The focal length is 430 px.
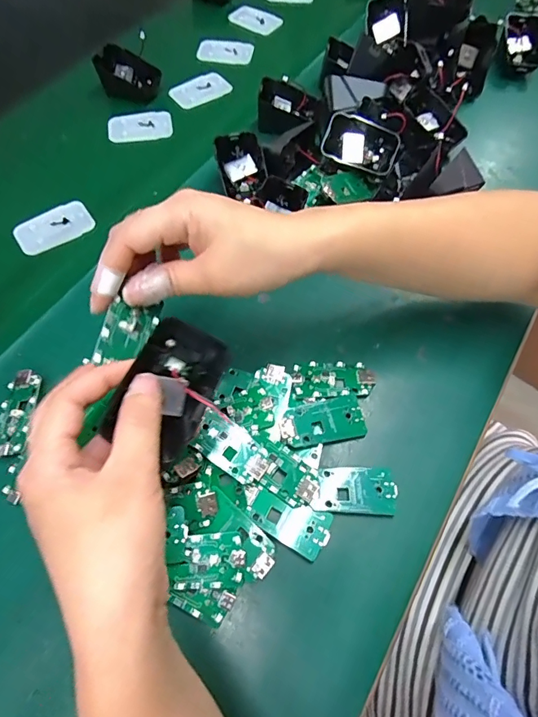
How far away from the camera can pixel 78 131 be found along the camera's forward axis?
0.47 meters

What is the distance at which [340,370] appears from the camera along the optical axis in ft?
1.11

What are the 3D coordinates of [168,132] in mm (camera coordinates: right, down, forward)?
(-111, -251, 475)

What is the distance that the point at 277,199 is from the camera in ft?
1.27

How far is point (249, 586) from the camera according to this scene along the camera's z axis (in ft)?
0.89

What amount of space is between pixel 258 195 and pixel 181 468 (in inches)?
9.81

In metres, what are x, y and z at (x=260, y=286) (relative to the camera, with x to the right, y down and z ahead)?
(-0.005, -0.040, 0.239)

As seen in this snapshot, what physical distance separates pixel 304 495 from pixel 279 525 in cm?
2.5

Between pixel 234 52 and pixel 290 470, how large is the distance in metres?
0.53

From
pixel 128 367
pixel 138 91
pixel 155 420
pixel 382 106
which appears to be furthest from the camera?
pixel 138 91

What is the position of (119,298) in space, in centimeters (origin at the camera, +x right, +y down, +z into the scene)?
(-8.6, -3.5, 24.8)

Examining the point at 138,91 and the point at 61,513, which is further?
the point at 138,91

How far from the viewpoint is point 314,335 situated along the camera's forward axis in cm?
35.8

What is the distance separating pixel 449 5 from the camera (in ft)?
1.56

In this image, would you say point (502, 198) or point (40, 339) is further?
point (40, 339)

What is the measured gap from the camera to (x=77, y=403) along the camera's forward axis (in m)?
0.21

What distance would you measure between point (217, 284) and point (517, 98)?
1.633ft

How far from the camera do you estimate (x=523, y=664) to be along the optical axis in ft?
0.65

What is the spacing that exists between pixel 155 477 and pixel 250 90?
1.625ft

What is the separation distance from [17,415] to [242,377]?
16.5 cm

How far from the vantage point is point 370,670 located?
265mm

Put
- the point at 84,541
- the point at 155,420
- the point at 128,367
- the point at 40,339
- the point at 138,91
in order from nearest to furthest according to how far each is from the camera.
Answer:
the point at 84,541 < the point at 155,420 < the point at 128,367 < the point at 40,339 < the point at 138,91

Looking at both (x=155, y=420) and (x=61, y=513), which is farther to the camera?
(x=155, y=420)
